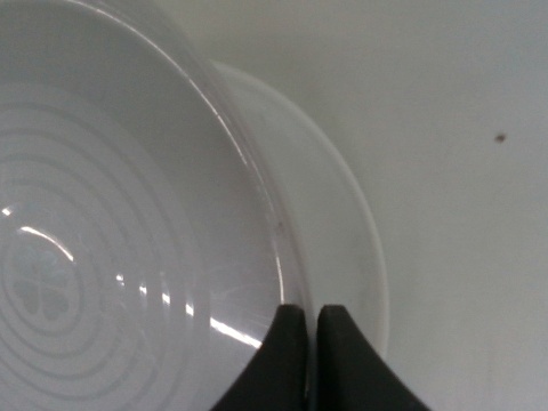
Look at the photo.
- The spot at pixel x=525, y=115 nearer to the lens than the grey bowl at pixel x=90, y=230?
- No
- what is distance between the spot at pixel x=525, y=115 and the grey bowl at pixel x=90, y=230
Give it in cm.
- Straight line: 14.5 centimetres.
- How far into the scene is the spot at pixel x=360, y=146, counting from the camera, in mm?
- 192 millimetres, roughly.
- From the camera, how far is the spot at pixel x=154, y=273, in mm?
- Maybe 144 millimetres.
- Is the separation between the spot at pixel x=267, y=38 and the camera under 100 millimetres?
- No
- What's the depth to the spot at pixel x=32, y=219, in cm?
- Maybe 14.9 centimetres.
